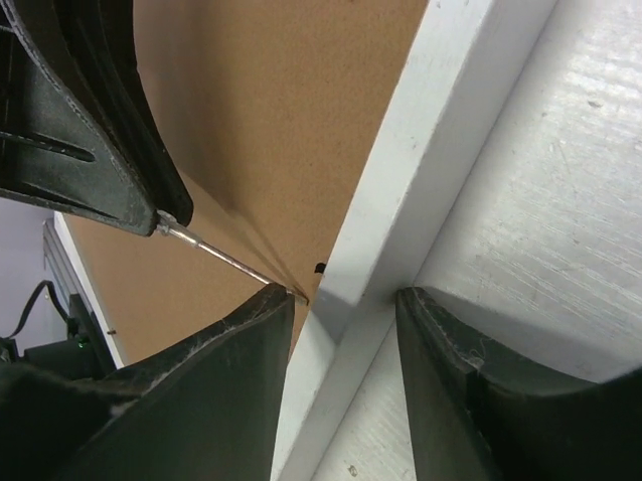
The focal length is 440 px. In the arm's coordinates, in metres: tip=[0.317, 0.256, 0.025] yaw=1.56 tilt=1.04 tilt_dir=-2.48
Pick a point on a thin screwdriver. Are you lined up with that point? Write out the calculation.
Thin screwdriver: pixel (169, 226)
Where the gripper would land, going straight down: (343, 294)
Gap right in the picture: about -0.073 m
Gap up in the picture: about 0.020 m
Picture right, in the arm's axes = (cos(yaw), sin(yaw)) = (cos(1.56), sin(1.56)) = (0.011, 1.000)
Picture up, in the arm's axes = (-sin(yaw), cos(yaw)) = (-1.000, 0.011)
Move = gap right * picture right + gap up * picture up = -0.073 * (0.011, 1.000) + 0.020 * (-1.000, 0.011) = (-0.021, -0.073) m
Goal = tip + move = (0.317, 0.256) + (-0.021, -0.073) = (0.296, 0.183) m
Length of the move = sqrt((-0.021)^2 + (-0.073)^2) = 0.076 m
Lined up (within 0.02 m)? 0.076 >= 0.02, so no
